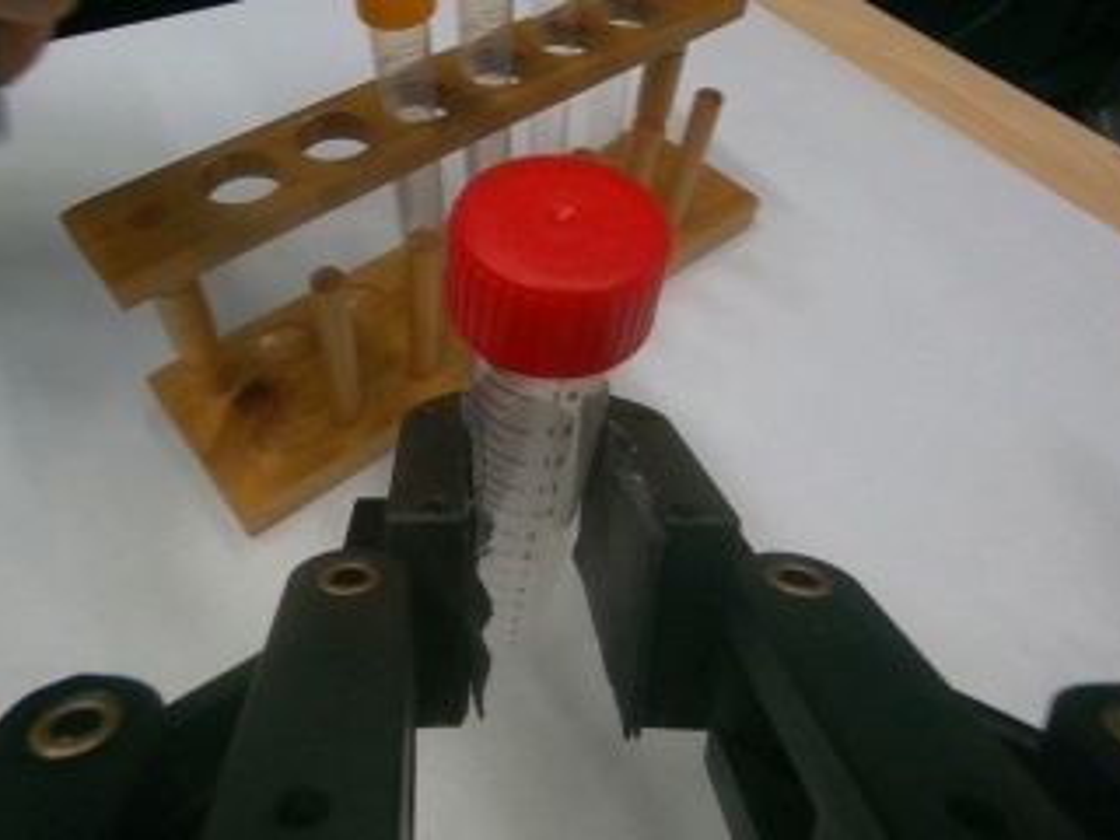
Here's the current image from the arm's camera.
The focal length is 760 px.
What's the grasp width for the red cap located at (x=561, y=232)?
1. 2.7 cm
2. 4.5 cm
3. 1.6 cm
3
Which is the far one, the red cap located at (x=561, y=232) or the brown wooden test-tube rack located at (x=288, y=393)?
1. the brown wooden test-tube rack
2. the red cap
1
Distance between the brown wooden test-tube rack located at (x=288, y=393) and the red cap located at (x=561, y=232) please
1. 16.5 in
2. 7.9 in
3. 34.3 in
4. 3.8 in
2
